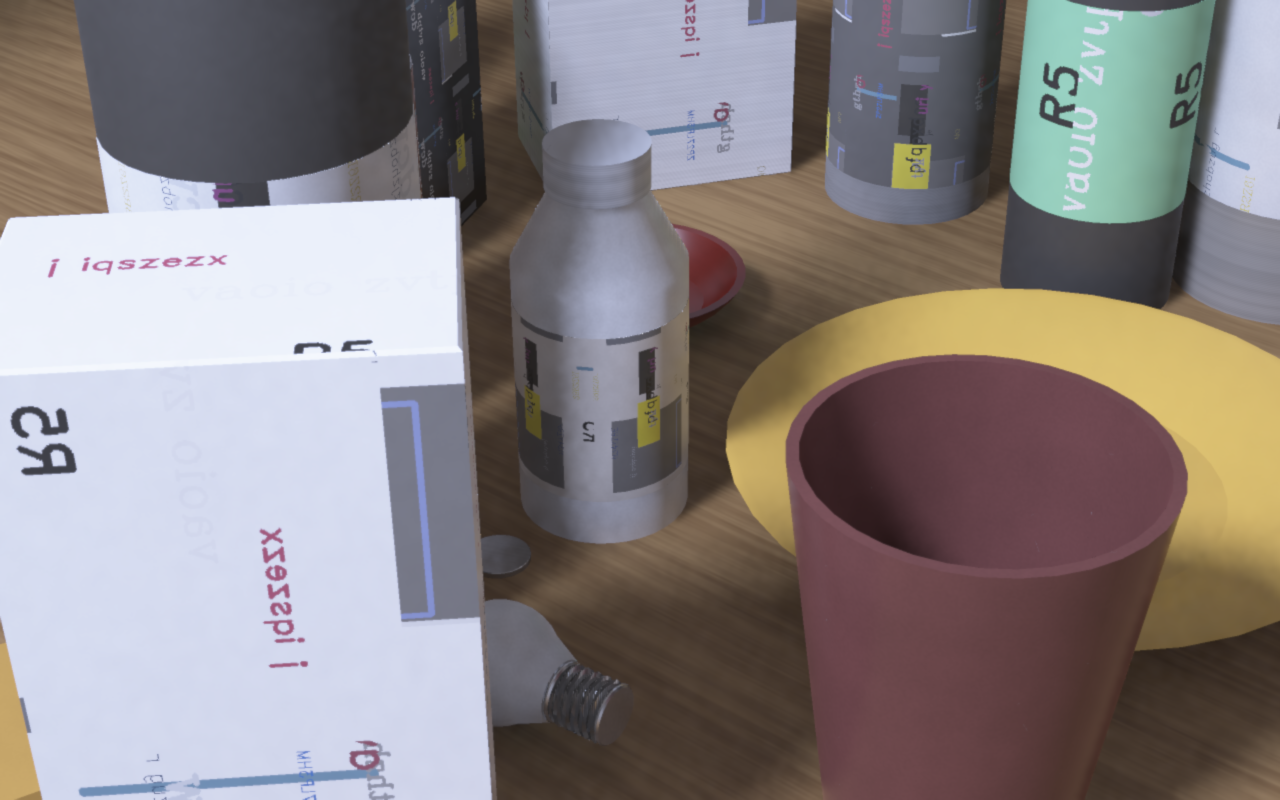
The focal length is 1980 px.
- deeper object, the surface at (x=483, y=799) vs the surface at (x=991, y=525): The surface at (x=991, y=525).
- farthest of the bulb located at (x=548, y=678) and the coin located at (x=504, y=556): The coin.
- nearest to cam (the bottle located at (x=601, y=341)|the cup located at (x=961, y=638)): The cup.
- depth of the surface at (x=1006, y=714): 422 millimeters.
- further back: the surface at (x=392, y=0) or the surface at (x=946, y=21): The surface at (x=946, y=21).
